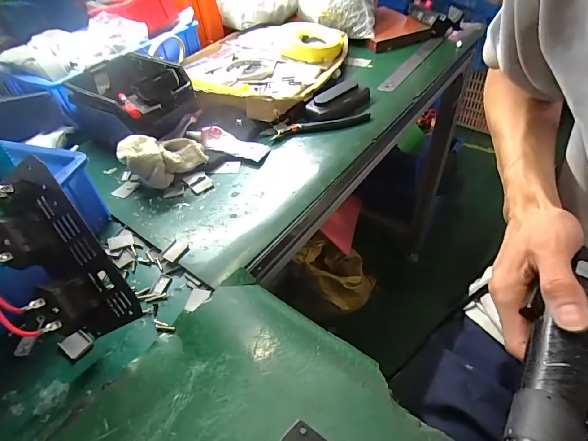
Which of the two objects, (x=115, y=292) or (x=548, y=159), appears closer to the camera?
(x=115, y=292)

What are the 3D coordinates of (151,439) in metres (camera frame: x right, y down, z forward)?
(-0.095, 0.146, 0.226)

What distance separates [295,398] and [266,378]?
25mm

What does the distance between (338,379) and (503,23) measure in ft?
1.097

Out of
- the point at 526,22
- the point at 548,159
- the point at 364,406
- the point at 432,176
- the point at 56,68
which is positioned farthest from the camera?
the point at 432,176

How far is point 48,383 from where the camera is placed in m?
0.257

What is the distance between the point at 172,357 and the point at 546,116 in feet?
1.387

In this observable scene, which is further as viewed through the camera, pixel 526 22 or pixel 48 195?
pixel 526 22

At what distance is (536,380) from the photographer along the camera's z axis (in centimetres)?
20.7

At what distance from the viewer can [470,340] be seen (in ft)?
1.294

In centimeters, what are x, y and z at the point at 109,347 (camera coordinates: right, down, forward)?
(-15.0, 10.3, 27.6)

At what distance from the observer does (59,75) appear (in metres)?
0.458

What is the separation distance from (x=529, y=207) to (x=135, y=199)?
0.395 m

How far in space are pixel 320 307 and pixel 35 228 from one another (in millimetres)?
844

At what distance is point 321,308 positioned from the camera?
1011mm

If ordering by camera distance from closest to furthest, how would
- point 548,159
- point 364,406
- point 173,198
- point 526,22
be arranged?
point 364,406, point 526,22, point 548,159, point 173,198

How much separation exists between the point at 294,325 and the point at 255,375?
0.050 meters

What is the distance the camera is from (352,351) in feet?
0.882

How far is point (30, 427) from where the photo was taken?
23.5 centimetres

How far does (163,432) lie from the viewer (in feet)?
0.752

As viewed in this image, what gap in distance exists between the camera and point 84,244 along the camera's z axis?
25.3 cm

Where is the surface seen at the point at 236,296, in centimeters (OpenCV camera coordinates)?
(-5.0, 6.6, 29.8)

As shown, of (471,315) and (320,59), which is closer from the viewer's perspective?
(471,315)
